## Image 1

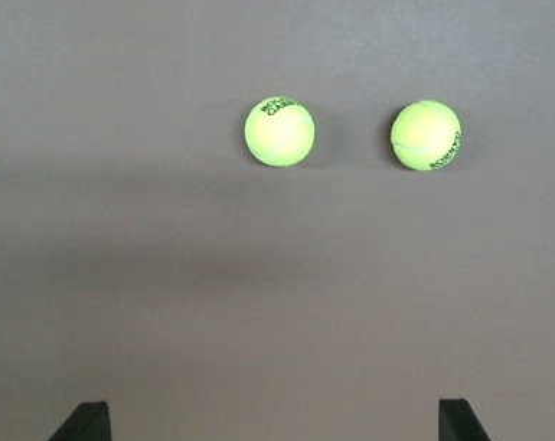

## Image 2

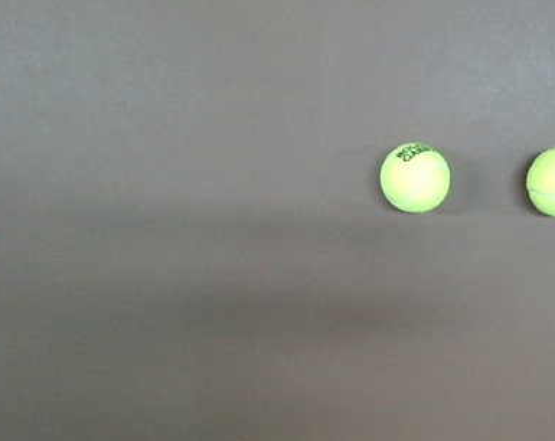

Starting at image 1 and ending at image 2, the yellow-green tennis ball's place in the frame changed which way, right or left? Right.
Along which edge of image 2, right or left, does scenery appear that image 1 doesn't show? Left.
